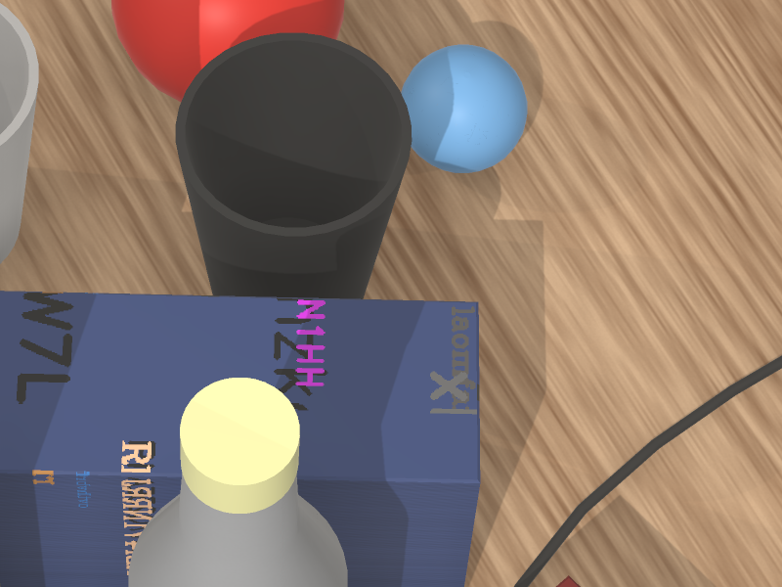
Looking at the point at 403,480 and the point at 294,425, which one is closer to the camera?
the point at 294,425

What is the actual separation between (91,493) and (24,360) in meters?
0.044

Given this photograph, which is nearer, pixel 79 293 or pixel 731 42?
pixel 79 293

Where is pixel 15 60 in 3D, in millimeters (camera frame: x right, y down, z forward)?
(-118, -73, 1101)

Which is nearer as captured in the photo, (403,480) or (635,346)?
(403,480)

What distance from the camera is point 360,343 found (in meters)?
1.043

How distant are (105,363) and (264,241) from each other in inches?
2.51

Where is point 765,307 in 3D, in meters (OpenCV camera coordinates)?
(0.124, 0.005, 1.160)

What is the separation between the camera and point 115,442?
3.360ft

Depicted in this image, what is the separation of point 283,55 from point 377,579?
16.6cm

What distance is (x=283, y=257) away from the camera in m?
1.070

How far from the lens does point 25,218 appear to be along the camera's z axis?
1164 mm

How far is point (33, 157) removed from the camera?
1175mm

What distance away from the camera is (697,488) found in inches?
44.41

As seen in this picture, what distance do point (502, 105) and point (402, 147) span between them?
0.285 feet

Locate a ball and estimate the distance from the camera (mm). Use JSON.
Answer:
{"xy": [464, 109], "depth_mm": 1145}

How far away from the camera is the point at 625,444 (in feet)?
3.721

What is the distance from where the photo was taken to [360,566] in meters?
1.078
